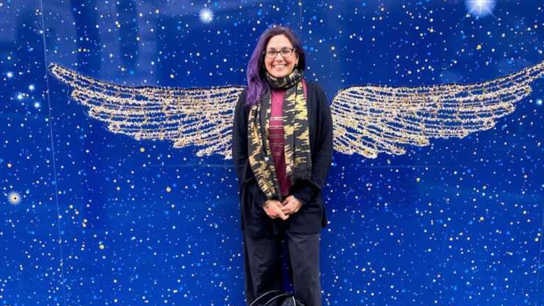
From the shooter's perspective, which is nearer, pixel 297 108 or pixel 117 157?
pixel 297 108

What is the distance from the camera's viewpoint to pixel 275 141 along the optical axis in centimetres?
175

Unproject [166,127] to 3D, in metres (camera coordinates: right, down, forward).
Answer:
(-0.59, -0.15, 2.13)

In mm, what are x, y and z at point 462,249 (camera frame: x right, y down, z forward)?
(1102, 559, 2202)

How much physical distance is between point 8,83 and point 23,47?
0.22m

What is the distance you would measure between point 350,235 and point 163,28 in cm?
155

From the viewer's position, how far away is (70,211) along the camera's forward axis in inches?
87.3

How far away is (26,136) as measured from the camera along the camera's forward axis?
2.15 meters

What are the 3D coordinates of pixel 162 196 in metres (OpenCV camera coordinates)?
(-0.63, 0.25, 2.19)

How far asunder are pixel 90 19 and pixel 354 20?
1410 mm

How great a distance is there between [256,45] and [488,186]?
151cm

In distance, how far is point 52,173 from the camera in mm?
2180

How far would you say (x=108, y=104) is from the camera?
2110mm

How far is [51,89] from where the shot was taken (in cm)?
211

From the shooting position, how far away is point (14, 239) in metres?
2.25

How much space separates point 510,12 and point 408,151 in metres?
0.89

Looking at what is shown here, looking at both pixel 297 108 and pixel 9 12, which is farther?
pixel 9 12

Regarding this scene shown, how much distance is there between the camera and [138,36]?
2.04 meters

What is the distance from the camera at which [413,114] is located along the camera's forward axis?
208 cm

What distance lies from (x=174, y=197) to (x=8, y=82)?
43.4 inches

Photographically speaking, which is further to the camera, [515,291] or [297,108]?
[515,291]
